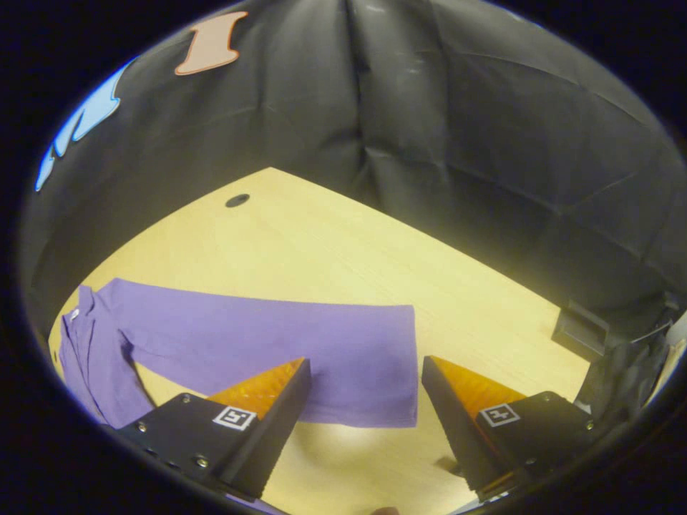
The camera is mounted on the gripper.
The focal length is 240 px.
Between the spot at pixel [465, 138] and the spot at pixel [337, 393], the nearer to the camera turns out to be the spot at pixel [337, 393].
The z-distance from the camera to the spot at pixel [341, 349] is 17.4 cm.
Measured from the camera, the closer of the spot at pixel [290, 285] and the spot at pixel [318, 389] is the spot at pixel [318, 389].
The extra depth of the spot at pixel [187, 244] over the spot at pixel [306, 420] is 19.3 cm.
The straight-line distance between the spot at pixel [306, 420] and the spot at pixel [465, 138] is 53.7 cm.
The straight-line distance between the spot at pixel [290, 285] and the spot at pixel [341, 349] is 9.8 cm.
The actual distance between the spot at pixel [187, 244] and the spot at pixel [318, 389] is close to 33.5 cm.
